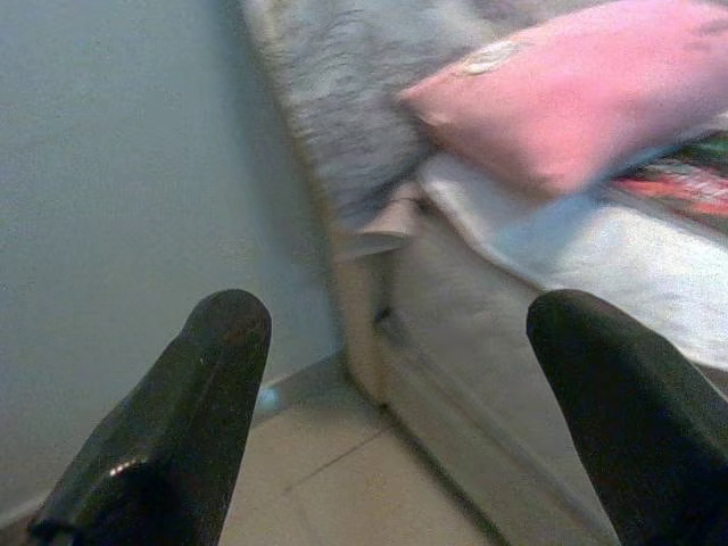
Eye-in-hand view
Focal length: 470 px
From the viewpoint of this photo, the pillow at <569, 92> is 0.445m away.
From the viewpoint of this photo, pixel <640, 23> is 0.500m away.
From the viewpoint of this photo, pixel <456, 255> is 0.575m away.
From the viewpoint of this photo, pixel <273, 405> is 0.996m away.
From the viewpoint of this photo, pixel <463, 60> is 0.540m away.
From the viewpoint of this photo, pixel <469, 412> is 0.672m away.
